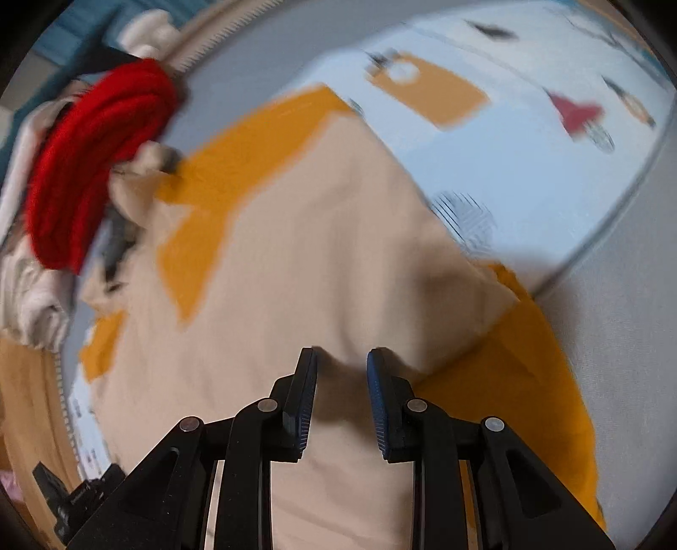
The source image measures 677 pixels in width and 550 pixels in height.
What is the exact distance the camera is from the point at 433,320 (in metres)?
0.117

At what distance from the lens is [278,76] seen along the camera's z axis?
9.84 inches

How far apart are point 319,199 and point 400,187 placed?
5.1cm

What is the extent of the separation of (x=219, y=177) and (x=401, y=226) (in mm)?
194

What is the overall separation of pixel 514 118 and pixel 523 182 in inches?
2.41

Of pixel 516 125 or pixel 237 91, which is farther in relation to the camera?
pixel 237 91

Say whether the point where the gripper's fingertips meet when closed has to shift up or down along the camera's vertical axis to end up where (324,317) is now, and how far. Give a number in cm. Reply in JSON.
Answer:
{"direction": "up", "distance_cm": 2.1}

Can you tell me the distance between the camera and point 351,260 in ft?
0.455

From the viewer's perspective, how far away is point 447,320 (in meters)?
0.115

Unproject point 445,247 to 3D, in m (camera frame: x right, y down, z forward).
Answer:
(0.052, -0.020, 0.121)

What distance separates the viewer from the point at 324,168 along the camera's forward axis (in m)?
0.163

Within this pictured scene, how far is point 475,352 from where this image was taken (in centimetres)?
11.3

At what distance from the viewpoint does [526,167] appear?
126 mm

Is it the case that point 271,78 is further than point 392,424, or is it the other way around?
point 271,78

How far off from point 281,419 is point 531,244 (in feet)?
0.500

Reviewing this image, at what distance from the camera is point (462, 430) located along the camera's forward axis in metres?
0.067

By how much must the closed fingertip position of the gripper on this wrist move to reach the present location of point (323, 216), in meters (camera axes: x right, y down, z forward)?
(-0.010, -0.079, 0.024)

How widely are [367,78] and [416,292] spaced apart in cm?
21.3

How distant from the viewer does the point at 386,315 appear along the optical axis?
124 millimetres

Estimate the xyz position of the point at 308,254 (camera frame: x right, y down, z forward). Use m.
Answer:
(-0.018, -0.019, 0.151)

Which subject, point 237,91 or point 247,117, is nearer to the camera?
point 247,117

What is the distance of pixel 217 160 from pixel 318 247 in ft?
0.607

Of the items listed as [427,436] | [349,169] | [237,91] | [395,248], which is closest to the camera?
[427,436]

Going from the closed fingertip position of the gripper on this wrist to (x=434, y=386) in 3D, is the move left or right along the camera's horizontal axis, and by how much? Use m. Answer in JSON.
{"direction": "right", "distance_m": 0.045}

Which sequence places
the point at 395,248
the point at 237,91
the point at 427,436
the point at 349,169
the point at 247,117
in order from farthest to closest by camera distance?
the point at 237,91, the point at 247,117, the point at 349,169, the point at 395,248, the point at 427,436

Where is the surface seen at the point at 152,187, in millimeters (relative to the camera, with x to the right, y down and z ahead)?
(-228, -122, 243)

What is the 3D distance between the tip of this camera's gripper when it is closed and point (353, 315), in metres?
0.023
